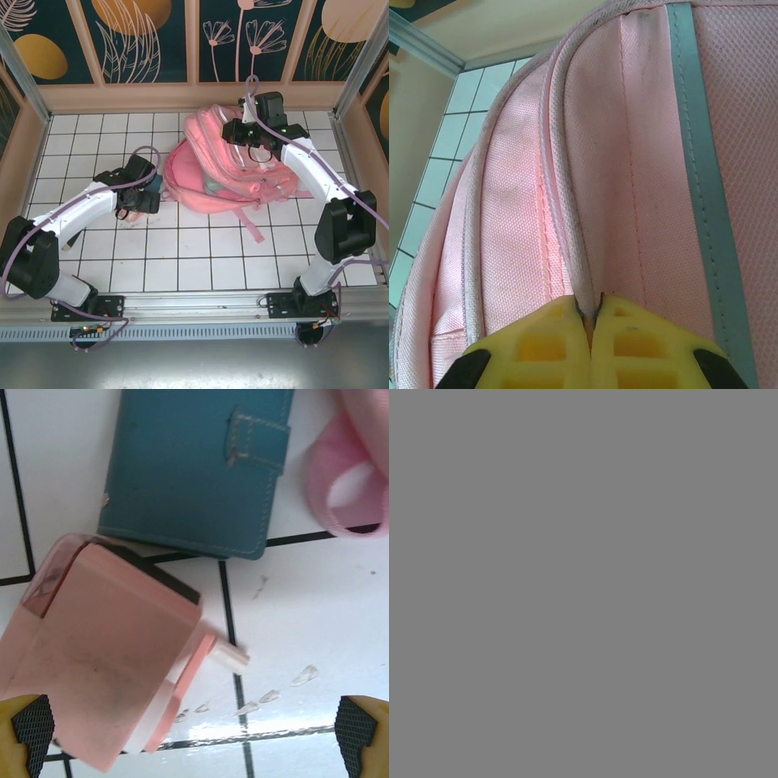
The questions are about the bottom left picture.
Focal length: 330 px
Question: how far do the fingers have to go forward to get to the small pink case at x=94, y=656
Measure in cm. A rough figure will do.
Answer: 3

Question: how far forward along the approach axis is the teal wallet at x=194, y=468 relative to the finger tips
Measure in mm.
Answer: 86

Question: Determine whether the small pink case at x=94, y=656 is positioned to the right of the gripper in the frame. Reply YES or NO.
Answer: NO

